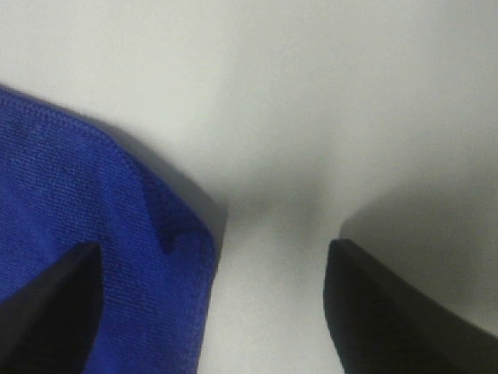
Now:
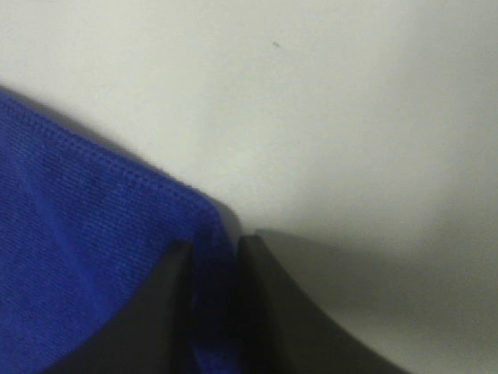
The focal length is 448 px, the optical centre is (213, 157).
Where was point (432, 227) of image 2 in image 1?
[263, 130]
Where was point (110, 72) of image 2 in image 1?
[32, 49]
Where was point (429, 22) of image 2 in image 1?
out of view
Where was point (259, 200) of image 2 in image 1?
[148, 130]
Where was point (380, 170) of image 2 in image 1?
[223, 93]
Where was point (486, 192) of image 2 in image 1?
[293, 97]
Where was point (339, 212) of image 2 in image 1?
[202, 130]
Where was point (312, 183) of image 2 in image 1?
[181, 111]
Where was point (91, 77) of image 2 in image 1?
[20, 55]
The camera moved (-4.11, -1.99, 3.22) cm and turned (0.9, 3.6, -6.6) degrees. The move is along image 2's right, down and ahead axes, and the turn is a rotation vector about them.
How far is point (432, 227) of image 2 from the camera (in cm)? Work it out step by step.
Same point in image 1: (263, 130)
Lens distortion: small
Without the rotation = (263, 130) rotated by (-0.9, -3.6, 6.6) degrees = (237, 141)
Shift in x = 237 − 432 = -195 px
Pixels from centre = 237 − 213 = 24 px
Depth = (focal length × move right − pixels from centre × move ahead) / shift = (448 × (-4.11) − 24 × 3.22) / (-195) = (-1841.28 − 77.28) / (-195) = -1918.56 / (-195) = 9.8 cm
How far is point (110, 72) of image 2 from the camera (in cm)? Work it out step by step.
Same point in image 1: (32, 49)
Lens distortion: small
Without the rotation = (32, 49) rotated by (-0.9, -3.6, 6.6) degrees = (13, 31)
Shift in x = 13 − 110 = -97 px
Pixels from centre = 13 − 213 = -200 px
Depth = (focal length × move right − pixels from centre × move ahead) / shift = (448 × (-4.11) − (-200) × 3.22) / (-97) = (-1841.28 − (-644)) / (-97) = -1197.28 / (-97) = 12.3 cm
